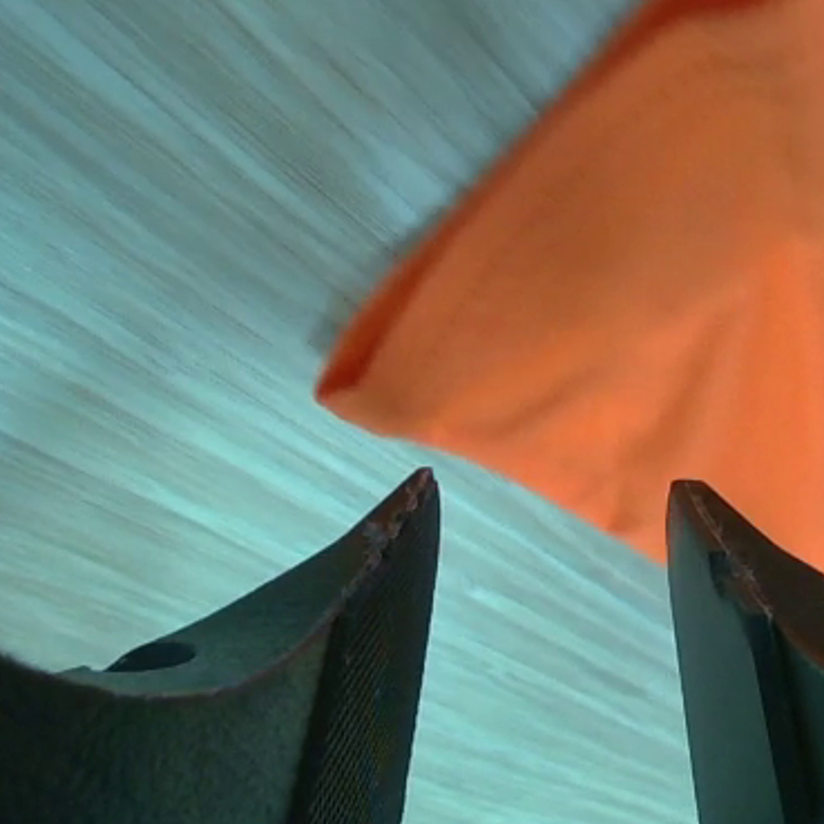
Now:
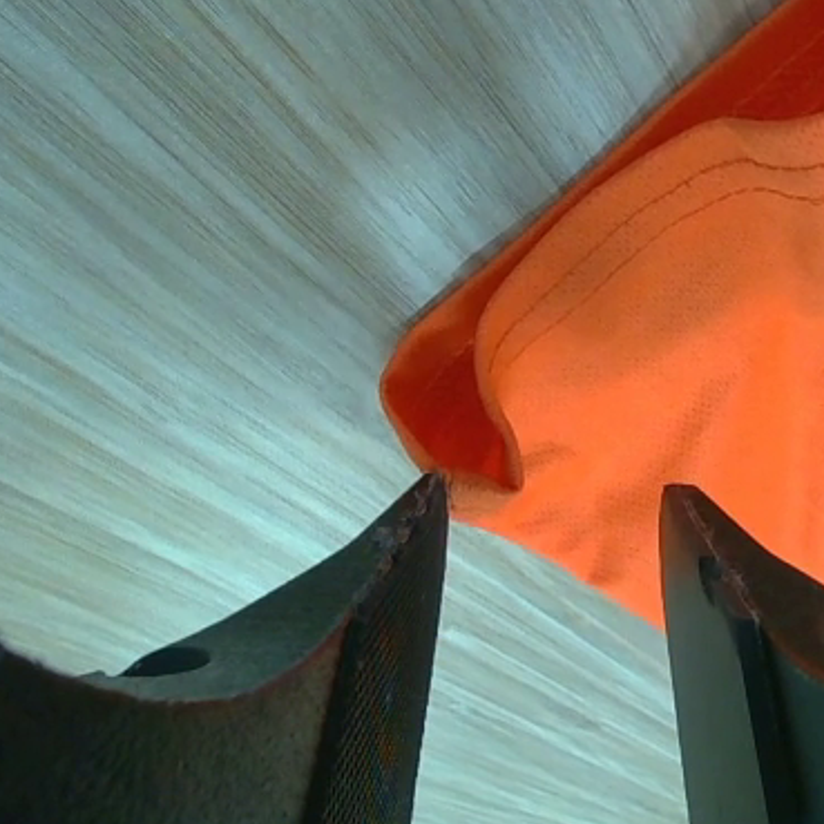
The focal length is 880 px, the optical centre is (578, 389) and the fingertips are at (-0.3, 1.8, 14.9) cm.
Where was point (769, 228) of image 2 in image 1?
[754, 136]
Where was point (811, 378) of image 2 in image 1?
[818, 302]
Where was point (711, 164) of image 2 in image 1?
[685, 68]
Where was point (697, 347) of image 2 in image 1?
[695, 275]
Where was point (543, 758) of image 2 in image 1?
[589, 727]
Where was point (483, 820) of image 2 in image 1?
[535, 794]
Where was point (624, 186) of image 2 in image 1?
[600, 101]
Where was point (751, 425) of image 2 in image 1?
[765, 355]
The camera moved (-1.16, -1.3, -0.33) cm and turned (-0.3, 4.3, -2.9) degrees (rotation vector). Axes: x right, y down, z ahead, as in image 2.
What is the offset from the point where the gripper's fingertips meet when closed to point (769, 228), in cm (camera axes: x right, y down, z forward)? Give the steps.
Same point in image 1: (754, 136)
Lens distortion: small
Without the rotation = (754, 136) rotated by (0.3, -4.3, 2.9) degrees = (699, 142)
Shift in y = 142 - 228 = -86 px
Pixels from centre = 142 - 389 = -247 px
Depth = (focal length * move down - pixels from centre * move ahead) / shift = (880 * (-1.3) - (-247) * (-0.33)) / (-86) = (-1144 - 81.51) / (-86) = -1225.51 / (-86) = 14.3 cm
Right of the camera = (x - centre x) * depth / focal length = (769 - 578) * 14.3 / 880 = 3.1 cm
Down from the camera = (y - centre y) * depth / focal length = (228 - 389) * 14.3 / 880 = -2.6 cm
Offset = (right, down, depth) - fingertips = (3.1, -2.6, 14.3) - (-0.3, 1.8, 14.9) = (3.4, -4.4, -0.6) cm
Between the fingers? no
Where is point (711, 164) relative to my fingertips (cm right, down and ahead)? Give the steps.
Same point in image 1: (685, 68)
Lens distortion: small
Without the rotation = (685, 68) rotated by (0.3, -4.3, 2.9) degrees = (635, 69)
Shift in y = 69 - 164 = -95 px
Pixels from centre = 69 - 389 = -320 px
Depth = (focal length * move down - pixels from centre * move ahead) / shift = (880 * (-1.3) - (-320) * (-0.33)) / (-95) = (-1144 - 105.6) / (-95) = -1249.6 / (-95) = 13.2 cm
Right of the camera = (x - centre x) * depth / focal length = (711 - 578) * 13.2 / 880 = 2.0 cm
Down from the camera = (y - centre y) * depth / focal length = (164 - 389) * 13.2 / 880 = -3.4 cm
Offset = (right, down, depth) - fingertips = (2.0, -3.4, 13.2) - (-0.3, 1.8, 14.9) = (2.3, -5.2, -1.7) cm
Between the fingers? no
